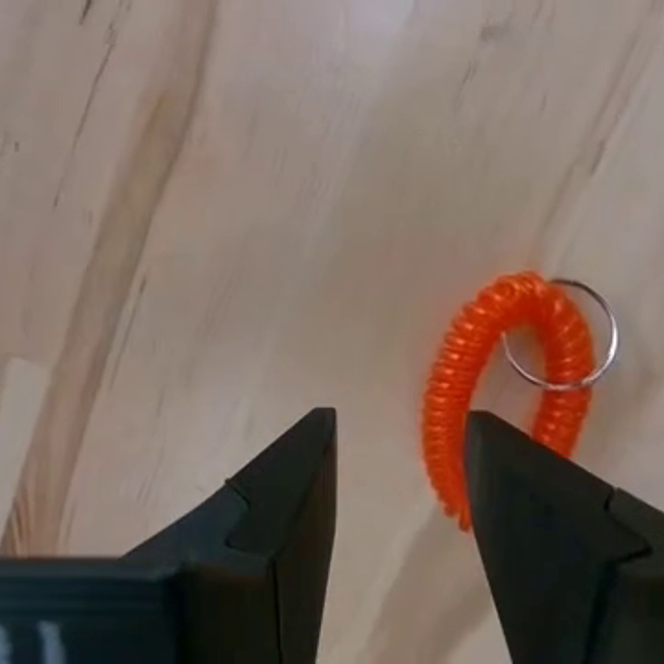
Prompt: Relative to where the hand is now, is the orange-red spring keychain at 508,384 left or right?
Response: Right

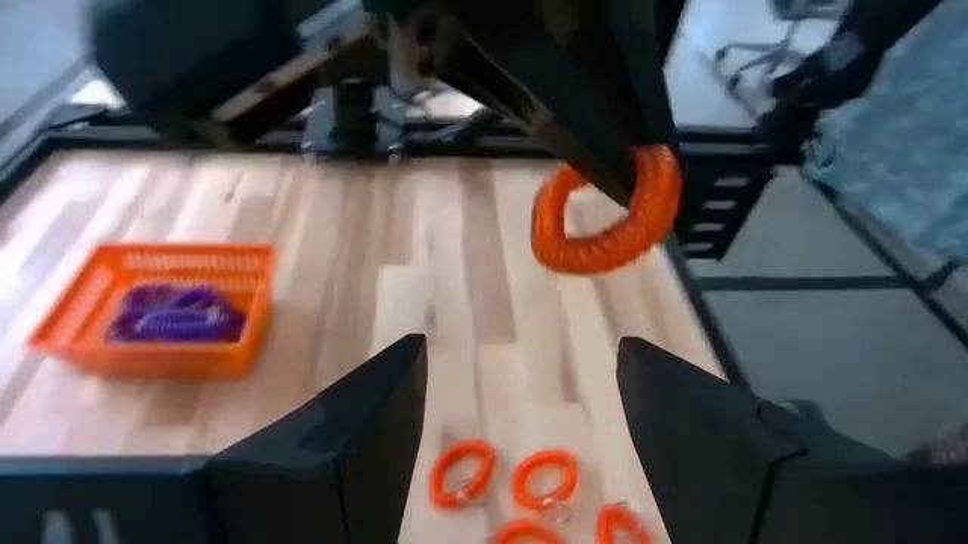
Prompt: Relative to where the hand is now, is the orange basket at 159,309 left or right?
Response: Left

